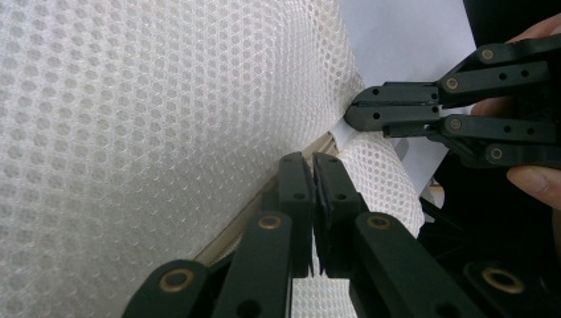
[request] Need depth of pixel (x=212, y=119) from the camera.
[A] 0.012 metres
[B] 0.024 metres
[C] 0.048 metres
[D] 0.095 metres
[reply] [D] 0.095 metres
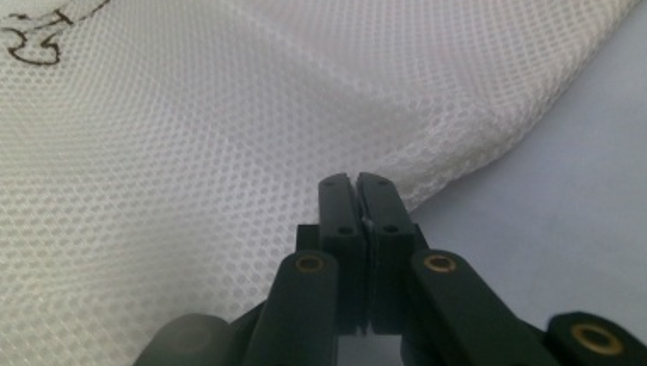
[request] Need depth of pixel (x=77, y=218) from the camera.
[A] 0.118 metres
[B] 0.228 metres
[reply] [A] 0.118 metres
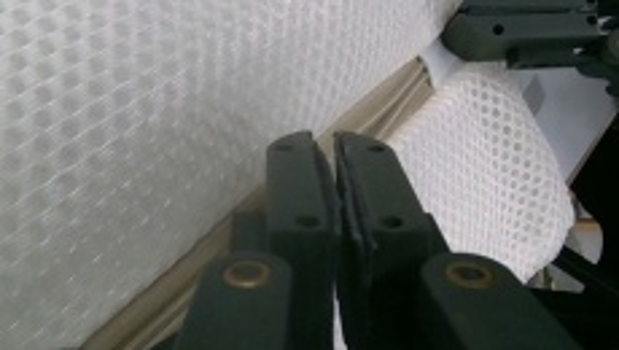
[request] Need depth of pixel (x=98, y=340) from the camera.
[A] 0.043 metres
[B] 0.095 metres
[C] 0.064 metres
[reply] [B] 0.095 metres
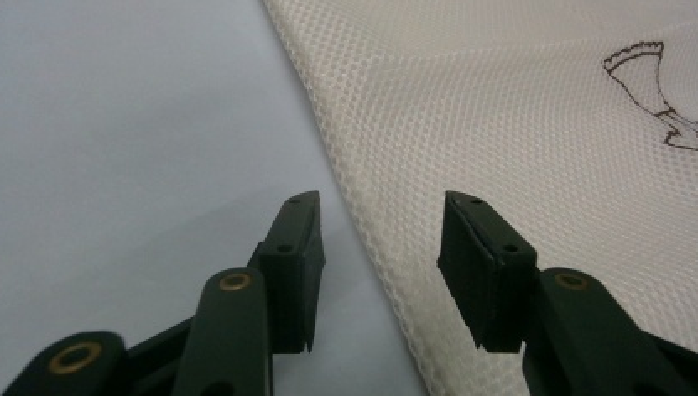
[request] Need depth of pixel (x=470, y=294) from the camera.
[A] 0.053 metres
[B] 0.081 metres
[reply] [B] 0.081 metres
